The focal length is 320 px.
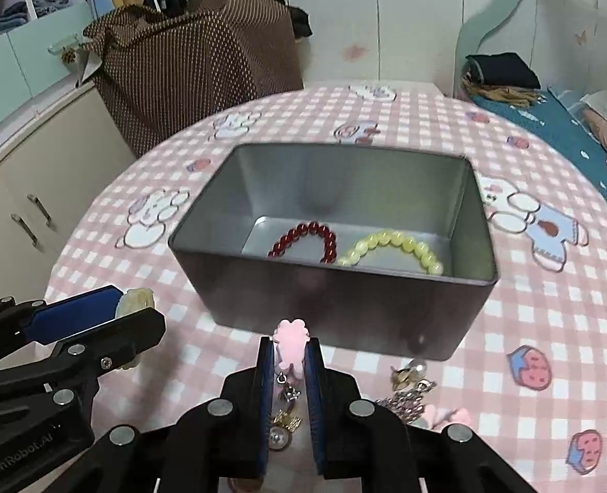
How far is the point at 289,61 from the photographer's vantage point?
969mm

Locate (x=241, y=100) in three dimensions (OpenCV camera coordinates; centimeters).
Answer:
(-15.6, -38.5, 76.4)

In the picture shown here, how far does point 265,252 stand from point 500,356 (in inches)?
6.48

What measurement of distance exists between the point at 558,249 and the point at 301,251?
20.3cm

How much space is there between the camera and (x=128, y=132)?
877mm

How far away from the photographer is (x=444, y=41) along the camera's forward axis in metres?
1.147

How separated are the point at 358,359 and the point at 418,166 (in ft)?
0.376

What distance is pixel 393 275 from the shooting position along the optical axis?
0.112 meters

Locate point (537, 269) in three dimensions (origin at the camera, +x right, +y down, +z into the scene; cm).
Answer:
(16.6, 1.3, 18.1)

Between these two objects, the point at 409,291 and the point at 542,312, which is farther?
the point at 542,312

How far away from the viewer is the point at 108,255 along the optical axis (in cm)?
23.9

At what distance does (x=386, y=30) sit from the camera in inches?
46.03

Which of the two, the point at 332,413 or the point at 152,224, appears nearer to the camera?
the point at 332,413

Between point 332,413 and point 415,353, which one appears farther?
point 415,353

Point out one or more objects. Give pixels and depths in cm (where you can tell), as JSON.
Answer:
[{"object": "red bead bracelet", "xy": [310, 240]}, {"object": "pink bow", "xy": [452, 417]}, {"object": "pink checked tablecloth", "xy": [569, 294]}, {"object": "brown dotted bag", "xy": [198, 67], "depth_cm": 69.2}, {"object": "yellow bead bracelet", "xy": [393, 250]}, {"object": "pink flower charm", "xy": [291, 345], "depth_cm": 12.5}]

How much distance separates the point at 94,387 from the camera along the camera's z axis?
0.084m

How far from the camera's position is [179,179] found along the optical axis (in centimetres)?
30.4

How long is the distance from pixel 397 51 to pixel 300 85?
0.563 metres
